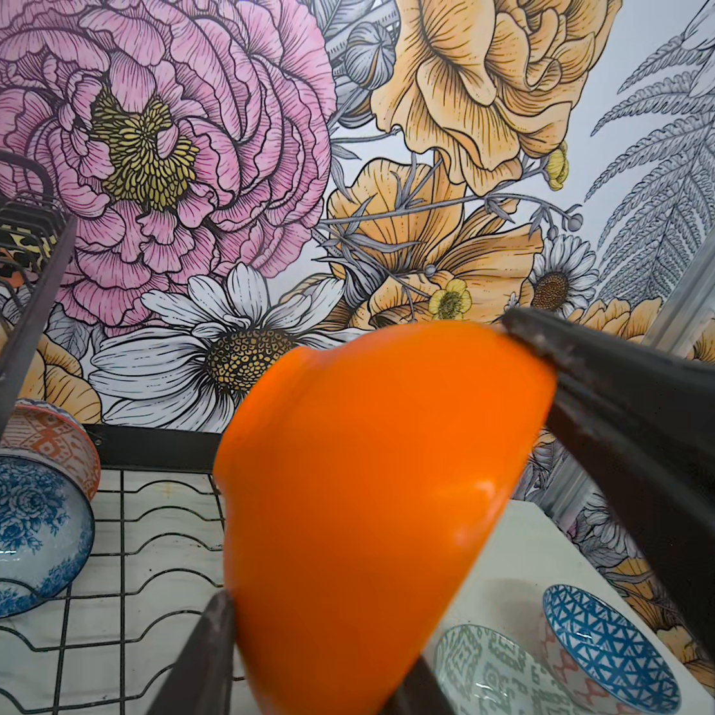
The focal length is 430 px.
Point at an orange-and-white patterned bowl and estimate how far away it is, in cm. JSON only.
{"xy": [44, 436], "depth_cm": 31.2}
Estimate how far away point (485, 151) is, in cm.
47.4
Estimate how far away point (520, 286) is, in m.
0.556
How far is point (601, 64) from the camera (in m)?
0.462
